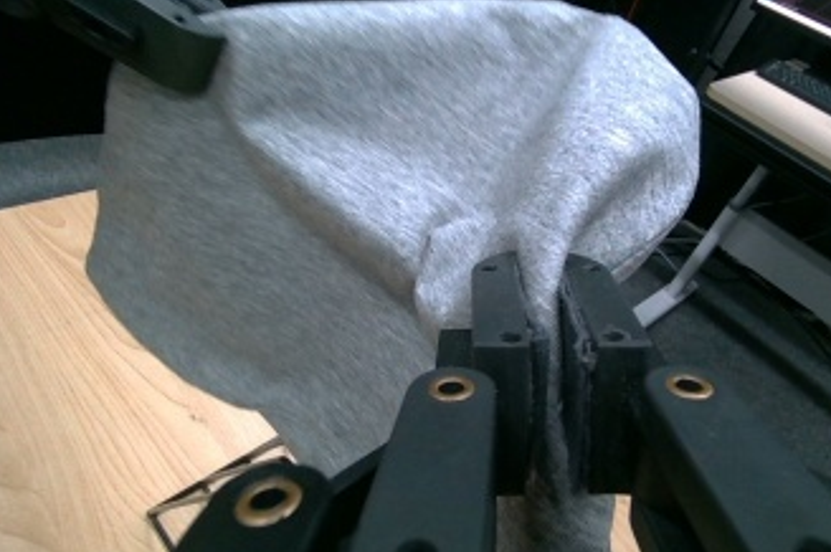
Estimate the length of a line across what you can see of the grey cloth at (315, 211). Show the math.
Actual span ≈ 19.8 cm
Opposite edges: (134, 332), (609, 17)
Span in the image = √((609 - 134)² + (332 - 17)²) = 570 px
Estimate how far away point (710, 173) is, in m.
1.921
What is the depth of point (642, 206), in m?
0.132
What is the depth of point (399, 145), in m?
0.168
